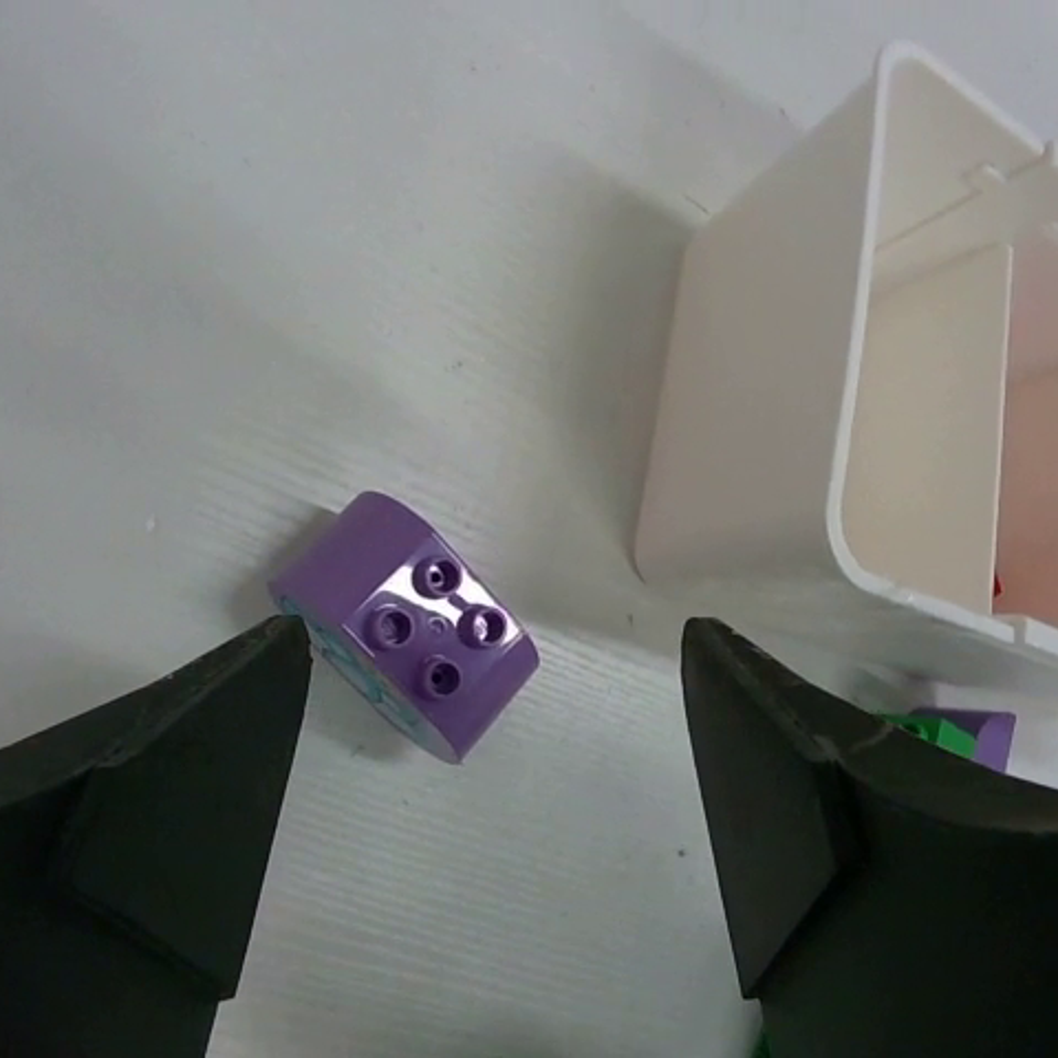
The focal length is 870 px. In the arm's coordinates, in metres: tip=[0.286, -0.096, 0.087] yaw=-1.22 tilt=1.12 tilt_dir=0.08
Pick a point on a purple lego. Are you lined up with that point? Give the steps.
Purple lego: at (393, 607)
Going straight down, the gripper lands at: (411, 646)
Error right in the image ~ -0.005 m
Error up in the image ~ 0.008 m
Image right, in the arm's axes = (cos(yaw), sin(yaw)) = (cos(-1.22), sin(-1.22)) = (0.344, -0.939)
Image up, in the arm's axes = (-sin(yaw), cos(yaw)) = (0.939, 0.344)
Move = error right * image right + error up * image up = -0.005 * (0.344, -0.939) + 0.008 * (0.939, 0.344) = (0.006, 0.007) m
Goal = tip + move = (0.286, -0.096) + (0.006, 0.007) = (0.292, -0.089) m
Length of the move = sqrt(0.006**2 + 0.007**2) = 0.009 m
Lined up (within 0.02 m)? 0.009 < 0.02, so yes
